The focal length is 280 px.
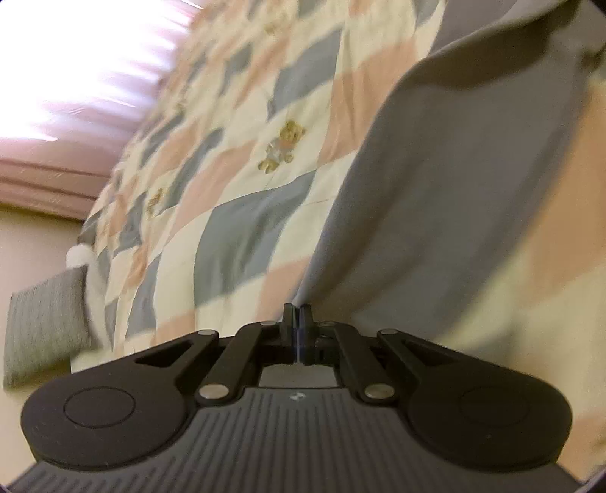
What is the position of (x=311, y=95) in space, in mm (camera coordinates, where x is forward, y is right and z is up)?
(345, 19, 195)

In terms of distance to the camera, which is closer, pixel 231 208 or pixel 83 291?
pixel 231 208

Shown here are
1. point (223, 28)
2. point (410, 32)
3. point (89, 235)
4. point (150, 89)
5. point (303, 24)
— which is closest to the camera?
point (410, 32)

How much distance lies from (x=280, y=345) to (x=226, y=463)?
0.06 meters

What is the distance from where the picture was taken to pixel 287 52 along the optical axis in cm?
40.9

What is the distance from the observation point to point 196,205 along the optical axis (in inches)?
15.03

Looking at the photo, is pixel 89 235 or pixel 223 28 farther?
pixel 89 235

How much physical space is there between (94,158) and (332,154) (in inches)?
65.22

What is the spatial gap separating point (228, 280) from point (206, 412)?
261mm

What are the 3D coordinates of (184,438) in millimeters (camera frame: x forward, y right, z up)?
(43, -23, -40)

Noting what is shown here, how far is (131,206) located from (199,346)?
71.0 centimetres

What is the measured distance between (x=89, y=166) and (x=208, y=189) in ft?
4.92

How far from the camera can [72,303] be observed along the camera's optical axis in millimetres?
640

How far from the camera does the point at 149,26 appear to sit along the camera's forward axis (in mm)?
1096

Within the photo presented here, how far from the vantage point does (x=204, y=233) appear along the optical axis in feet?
1.13

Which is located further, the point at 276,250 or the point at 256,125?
the point at 256,125

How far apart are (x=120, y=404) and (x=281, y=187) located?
0.29 metres

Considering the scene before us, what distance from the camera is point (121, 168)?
0.75 metres

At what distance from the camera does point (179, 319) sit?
358mm

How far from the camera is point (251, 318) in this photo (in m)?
0.27

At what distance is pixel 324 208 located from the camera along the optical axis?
0.27m

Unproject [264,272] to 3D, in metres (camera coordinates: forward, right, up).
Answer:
(0.276, -0.033, -0.031)

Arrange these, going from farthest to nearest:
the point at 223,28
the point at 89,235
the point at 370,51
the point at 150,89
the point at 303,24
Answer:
the point at 150,89, the point at 89,235, the point at 223,28, the point at 303,24, the point at 370,51
